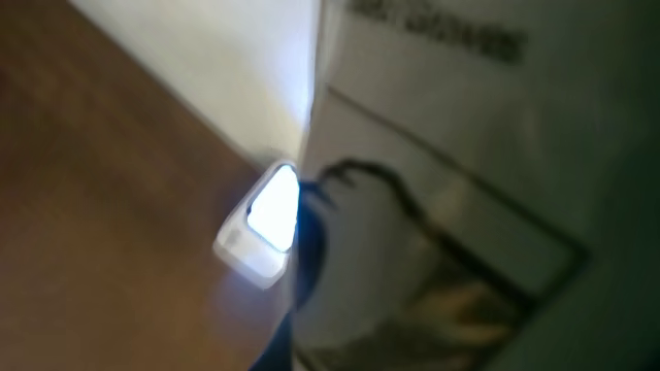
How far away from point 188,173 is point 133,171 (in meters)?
0.066

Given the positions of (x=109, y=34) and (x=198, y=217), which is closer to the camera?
(x=198, y=217)

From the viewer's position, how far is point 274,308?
0.418 m

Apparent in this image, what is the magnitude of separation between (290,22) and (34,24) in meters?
0.398

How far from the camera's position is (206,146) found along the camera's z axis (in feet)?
1.637

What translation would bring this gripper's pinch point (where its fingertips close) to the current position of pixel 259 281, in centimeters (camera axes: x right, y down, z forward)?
(-8.6, 8.9, 33.1)

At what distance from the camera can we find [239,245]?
1.320ft

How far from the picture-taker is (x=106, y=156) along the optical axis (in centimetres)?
42.2

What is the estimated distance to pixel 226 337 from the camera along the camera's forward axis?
1.233ft

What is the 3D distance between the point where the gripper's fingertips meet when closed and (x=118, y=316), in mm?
341

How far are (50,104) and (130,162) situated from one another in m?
0.124

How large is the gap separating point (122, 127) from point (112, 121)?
1.4cm

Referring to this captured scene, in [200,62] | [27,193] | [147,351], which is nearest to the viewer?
[147,351]

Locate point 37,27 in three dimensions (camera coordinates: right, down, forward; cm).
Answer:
(-41.5, -22.6, 47.6)

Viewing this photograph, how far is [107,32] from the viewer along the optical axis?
526 mm

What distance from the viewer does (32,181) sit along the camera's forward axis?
0.370m

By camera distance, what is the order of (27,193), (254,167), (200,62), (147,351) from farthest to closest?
(254,167)
(200,62)
(27,193)
(147,351)

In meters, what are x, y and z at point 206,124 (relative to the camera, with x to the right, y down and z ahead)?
(-0.188, -0.094, 0.521)

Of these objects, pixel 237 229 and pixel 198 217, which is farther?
pixel 198 217

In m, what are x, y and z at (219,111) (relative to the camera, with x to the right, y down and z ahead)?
(-0.162, -0.109, 0.502)

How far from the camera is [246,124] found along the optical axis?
19.14 inches

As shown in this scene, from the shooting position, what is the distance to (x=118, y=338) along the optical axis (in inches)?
13.01

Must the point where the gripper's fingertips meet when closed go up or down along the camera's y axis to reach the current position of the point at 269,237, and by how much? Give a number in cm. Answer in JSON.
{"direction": "down", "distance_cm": 2.8}

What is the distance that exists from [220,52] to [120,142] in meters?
0.179

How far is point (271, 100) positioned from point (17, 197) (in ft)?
0.985
